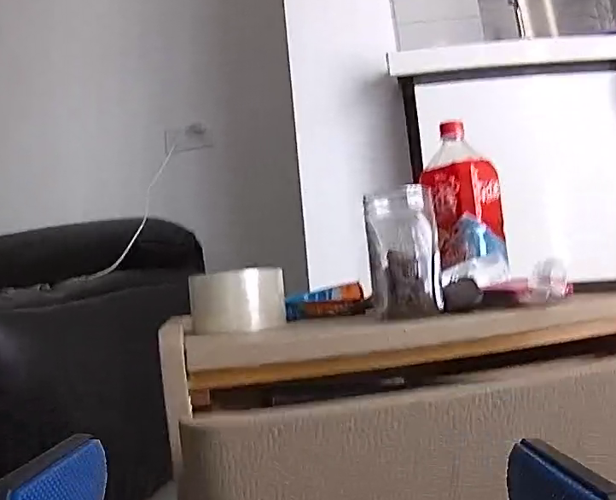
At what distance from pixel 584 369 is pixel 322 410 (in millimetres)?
112

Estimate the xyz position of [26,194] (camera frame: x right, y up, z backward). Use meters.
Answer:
(-1.005, 0.206, -2.122)

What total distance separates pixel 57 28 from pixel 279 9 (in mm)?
836

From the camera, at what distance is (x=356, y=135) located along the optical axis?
1434 millimetres

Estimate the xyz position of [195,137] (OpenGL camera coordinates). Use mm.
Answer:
(-358, 361, -2007)

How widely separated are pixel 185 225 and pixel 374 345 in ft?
5.346

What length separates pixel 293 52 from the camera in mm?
1470

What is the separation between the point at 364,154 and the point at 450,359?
977 millimetres

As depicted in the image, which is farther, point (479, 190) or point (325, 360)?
point (479, 190)

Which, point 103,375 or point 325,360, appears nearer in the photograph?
point 325,360

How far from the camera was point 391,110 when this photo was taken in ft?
4.660

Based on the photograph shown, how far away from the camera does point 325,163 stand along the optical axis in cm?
144.6

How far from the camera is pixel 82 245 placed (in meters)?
1.733

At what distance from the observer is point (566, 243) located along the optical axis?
3.998 feet

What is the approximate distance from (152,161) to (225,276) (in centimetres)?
154.8

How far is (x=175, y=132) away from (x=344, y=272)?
0.890m

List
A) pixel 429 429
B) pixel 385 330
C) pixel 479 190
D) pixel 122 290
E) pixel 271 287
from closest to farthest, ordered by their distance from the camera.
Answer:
pixel 429 429
pixel 385 330
pixel 271 287
pixel 479 190
pixel 122 290

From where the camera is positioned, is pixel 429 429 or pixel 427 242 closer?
pixel 429 429

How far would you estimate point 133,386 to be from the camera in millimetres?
1230

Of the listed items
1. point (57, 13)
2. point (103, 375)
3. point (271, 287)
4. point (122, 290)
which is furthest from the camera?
point (57, 13)

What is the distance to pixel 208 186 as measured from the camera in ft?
6.537

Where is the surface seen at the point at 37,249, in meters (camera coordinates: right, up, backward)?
(-0.802, 0.008, -1.782)

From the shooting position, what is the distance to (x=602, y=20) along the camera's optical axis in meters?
1.770
